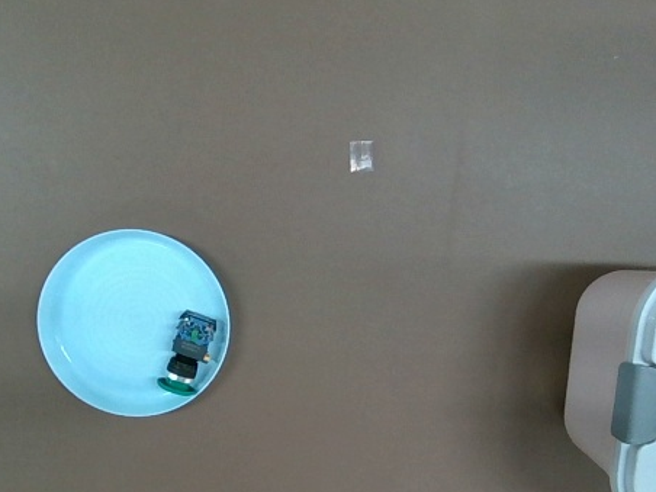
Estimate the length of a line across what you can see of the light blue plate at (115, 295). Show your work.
True size ≈ 18.3 cm
Edges: (134, 230), (134, 415)
Size in pixels = 415 − 230 = 185 px
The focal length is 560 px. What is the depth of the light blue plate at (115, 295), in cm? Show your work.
Distance = focal length × true size / size in pixels = 560 × 18.3 / 185 = 55.4 cm
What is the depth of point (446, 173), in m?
0.552
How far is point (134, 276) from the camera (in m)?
0.551
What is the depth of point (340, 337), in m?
0.574
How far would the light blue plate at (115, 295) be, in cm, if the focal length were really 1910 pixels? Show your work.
Distance = focal length × true size / size in pixels = 1910 × 18.3 / 185 = 188.9 cm
